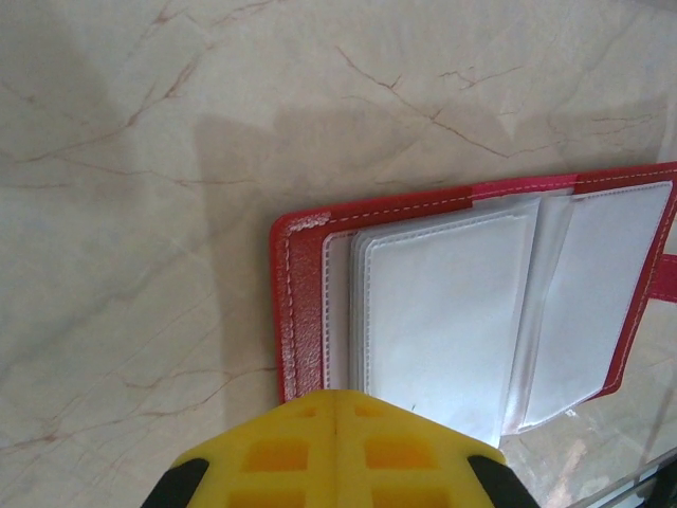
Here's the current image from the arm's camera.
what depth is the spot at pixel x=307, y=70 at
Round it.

The depth is 0.09 m.

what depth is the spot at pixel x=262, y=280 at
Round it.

The depth is 0.10 m.

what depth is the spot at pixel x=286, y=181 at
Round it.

The depth is 0.09 m.

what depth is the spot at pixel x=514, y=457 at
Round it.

The depth is 0.19 m.

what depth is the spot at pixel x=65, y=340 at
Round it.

The depth is 0.08 m.

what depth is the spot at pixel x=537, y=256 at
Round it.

The depth is 0.13 m.

